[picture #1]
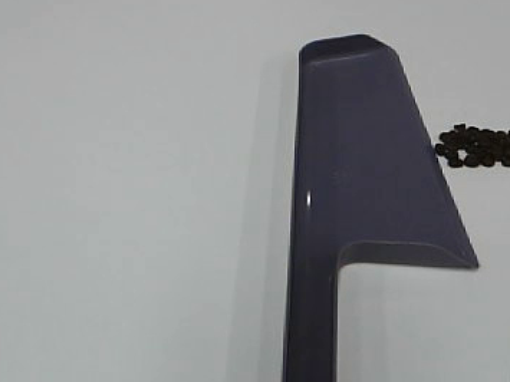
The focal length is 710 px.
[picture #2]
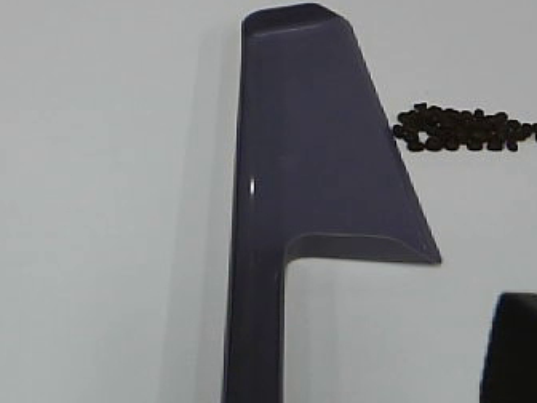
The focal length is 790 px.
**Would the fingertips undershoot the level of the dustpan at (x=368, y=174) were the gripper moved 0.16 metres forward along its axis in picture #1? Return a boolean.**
True

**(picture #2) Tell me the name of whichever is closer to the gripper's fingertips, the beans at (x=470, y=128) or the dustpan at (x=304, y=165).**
The dustpan

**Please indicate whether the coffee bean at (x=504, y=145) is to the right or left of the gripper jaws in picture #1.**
Right

